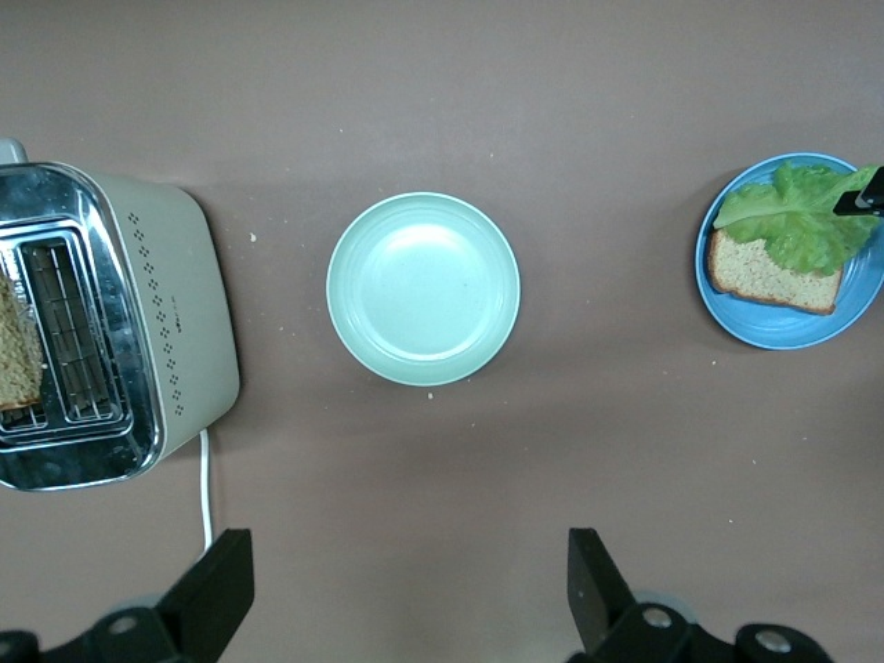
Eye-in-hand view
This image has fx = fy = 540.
Prompt: Starting at the lettuce in the picture, which horizontal direction leads away from the toaster, right or left?
Response: Right

Prompt: If the lettuce and the toaster traded places in a tray, with the lettuce moving to where the toaster is, which way in the image would the lettuce move, left or right?
Response: Left

